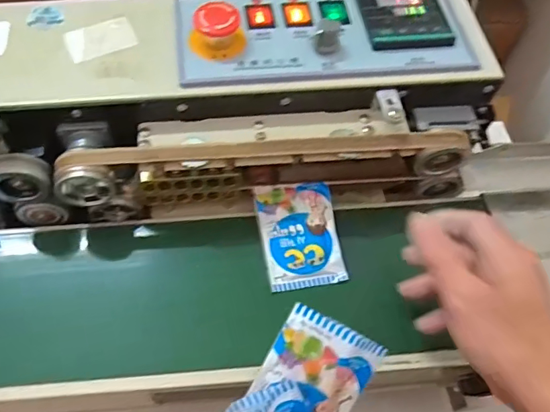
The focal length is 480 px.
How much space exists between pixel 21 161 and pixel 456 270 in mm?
333

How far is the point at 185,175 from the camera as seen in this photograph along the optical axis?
41.3cm

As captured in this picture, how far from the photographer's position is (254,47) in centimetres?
41.9

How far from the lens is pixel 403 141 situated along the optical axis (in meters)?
0.415

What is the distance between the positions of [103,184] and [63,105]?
71 millimetres

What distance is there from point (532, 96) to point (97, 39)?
124.0cm

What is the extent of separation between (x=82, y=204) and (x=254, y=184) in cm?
15.3

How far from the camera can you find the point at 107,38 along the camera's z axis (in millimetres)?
418

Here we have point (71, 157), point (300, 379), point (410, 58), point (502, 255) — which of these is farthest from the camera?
point (410, 58)

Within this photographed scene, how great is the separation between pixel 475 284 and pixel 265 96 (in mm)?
216

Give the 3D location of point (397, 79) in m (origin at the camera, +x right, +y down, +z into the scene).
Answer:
(0.099, -0.106, 0.422)

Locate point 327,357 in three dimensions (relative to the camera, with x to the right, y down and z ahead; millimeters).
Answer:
(29, 89, 288)

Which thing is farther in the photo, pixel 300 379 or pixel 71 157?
pixel 71 157

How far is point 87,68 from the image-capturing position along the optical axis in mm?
400

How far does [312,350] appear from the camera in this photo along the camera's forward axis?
28.9cm

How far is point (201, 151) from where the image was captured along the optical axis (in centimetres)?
38.8

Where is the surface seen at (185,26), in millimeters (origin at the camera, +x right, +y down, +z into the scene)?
(-82, -160, 427)

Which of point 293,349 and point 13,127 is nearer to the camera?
point 293,349

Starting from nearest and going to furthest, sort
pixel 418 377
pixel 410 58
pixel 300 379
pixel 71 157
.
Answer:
pixel 300 379, pixel 71 157, pixel 410 58, pixel 418 377

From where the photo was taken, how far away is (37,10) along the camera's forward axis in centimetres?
42.7

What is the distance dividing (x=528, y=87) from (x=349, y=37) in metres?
1.102

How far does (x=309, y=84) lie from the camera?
41.2 centimetres

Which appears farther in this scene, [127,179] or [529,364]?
[127,179]
